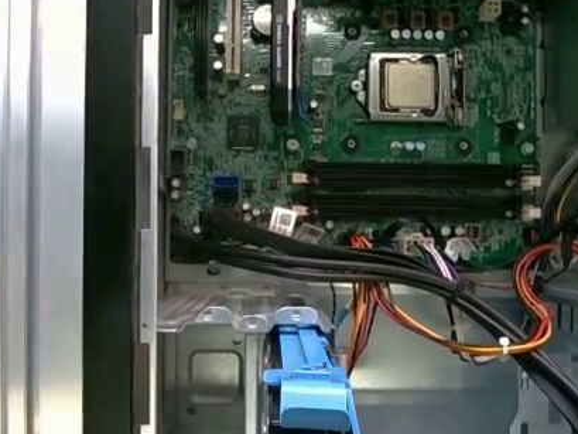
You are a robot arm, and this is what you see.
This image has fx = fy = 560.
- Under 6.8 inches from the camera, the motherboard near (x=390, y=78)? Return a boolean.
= False
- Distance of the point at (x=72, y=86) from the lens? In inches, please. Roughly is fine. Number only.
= 15
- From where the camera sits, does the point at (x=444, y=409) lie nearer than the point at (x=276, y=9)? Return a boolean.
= False
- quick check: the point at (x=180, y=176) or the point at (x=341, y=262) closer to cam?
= point at (x=341, y=262)
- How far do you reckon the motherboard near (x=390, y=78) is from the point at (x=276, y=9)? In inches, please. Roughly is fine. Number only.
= 4
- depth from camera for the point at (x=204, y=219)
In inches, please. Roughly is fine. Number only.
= 14
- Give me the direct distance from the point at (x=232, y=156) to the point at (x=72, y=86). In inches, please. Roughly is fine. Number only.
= 5
